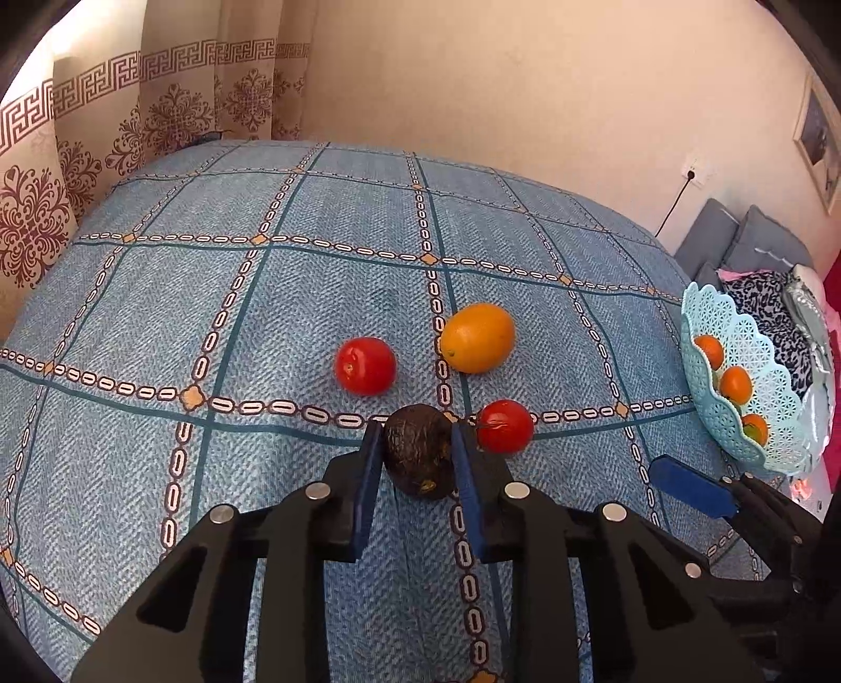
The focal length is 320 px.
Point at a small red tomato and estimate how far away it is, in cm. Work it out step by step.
Pixel: (366, 366)
Opposite edges: (334, 366), (396, 366)
Span in pixels = 396 - 334 = 62 px
Physical span ~ 2.9 cm
Depth = focal length * physical span / span in pixels = 320 * 2.9 / 62 = 15.0 cm
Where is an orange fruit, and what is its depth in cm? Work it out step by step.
Pixel: (477, 338)
Opposite edges: (444, 359), (511, 318)
Span in pixels = sqrt((511 - 444)**2 + (359 - 318)**2) = 79 px
Physical span ~ 4.3 cm
Depth = focal length * physical span / span in pixels = 320 * 4.3 / 79 = 17.4 cm
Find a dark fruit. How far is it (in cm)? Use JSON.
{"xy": [419, 463], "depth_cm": 11.5}
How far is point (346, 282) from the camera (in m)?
0.199
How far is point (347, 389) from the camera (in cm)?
14.7
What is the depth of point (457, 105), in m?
0.807
